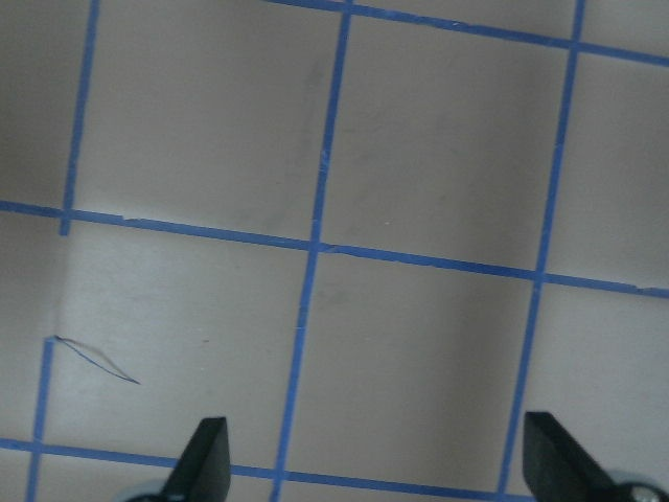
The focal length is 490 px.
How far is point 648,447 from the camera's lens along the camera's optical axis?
52.8 centimetres

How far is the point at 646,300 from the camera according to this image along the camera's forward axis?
51.9 centimetres

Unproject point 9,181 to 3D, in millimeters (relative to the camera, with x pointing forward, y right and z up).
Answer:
(475, -321, 68)

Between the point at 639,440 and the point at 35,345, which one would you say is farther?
the point at 639,440

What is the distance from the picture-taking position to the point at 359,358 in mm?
503

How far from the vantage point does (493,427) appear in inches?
20.29

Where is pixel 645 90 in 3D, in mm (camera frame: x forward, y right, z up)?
(506, 323, 168)

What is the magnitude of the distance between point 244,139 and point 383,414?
31.6 centimetres

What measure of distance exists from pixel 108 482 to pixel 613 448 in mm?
535

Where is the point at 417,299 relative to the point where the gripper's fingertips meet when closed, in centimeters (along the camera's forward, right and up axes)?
(34.3, 7.2, 0.7)

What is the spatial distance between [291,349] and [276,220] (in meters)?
0.133

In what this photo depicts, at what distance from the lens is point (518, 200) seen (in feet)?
1.654

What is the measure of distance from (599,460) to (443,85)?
0.434m

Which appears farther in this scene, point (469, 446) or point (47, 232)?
point (469, 446)

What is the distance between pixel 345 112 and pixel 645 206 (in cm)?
33.2

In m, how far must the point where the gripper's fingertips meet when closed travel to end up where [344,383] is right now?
0.352

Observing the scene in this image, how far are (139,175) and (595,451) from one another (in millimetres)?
559

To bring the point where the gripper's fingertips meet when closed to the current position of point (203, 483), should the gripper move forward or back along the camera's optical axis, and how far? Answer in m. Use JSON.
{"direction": "back", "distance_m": 0.041}

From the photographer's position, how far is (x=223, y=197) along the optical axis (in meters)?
0.487

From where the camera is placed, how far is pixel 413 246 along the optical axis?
0.500m

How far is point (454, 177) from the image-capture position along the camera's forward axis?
499 millimetres

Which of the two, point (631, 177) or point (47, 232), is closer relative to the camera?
point (47, 232)

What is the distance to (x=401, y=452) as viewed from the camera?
1.675 ft

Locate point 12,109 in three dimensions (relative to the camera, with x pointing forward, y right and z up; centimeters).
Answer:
(47.1, -31.6, 13.8)

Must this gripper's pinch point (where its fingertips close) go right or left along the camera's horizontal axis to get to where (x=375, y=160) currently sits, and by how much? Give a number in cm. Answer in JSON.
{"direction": "right", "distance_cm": 2.8}
